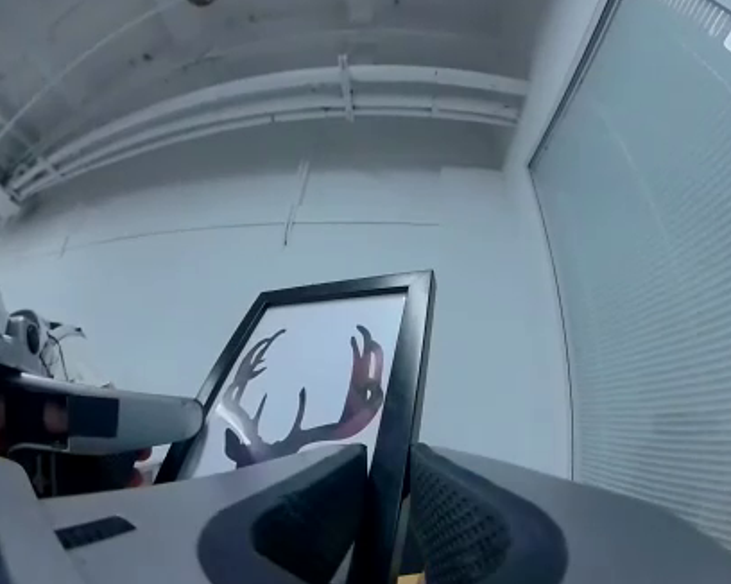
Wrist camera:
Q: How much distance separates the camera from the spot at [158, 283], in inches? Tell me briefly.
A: The z-distance from the camera to the spot at [158, 283] is 63.6 in.
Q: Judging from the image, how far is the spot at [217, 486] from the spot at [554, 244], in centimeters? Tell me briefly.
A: The spot at [217, 486] and the spot at [554, 244] sit about 144.8 cm from each other.
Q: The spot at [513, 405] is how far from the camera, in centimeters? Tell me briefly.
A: The spot at [513, 405] has a depth from the camera of 115.3 cm.
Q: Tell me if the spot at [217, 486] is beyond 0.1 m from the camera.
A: Nope
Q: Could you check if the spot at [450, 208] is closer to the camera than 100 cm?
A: Nope
